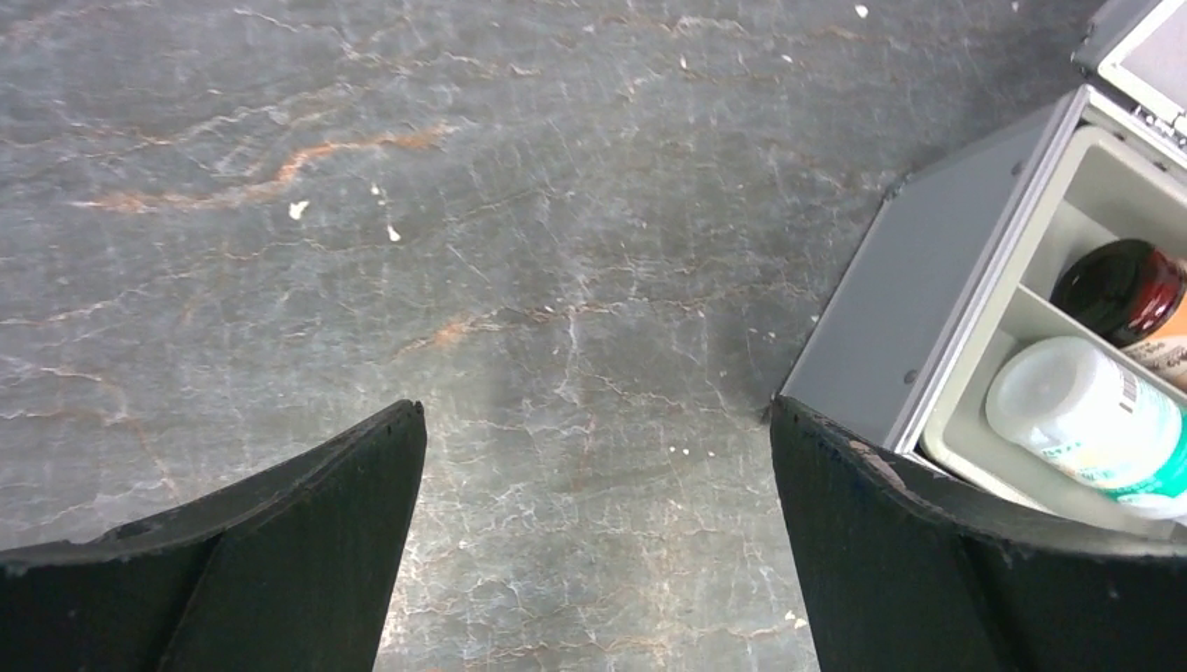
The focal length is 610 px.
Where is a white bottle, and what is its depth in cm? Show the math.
Position in the image: (1074, 406)
Edge pixels: (1072, 476), (1133, 372)
Apparent span = √((1133 - 1072)² + (476 - 372)²) = 121 px
Real span ≈ 4.3 cm
Depth = focal length × real span / apparent span = 610 × 4.3 / 121 = 21.7 cm
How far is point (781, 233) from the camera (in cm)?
32.8
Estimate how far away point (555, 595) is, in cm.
30.3
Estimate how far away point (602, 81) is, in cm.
31.9
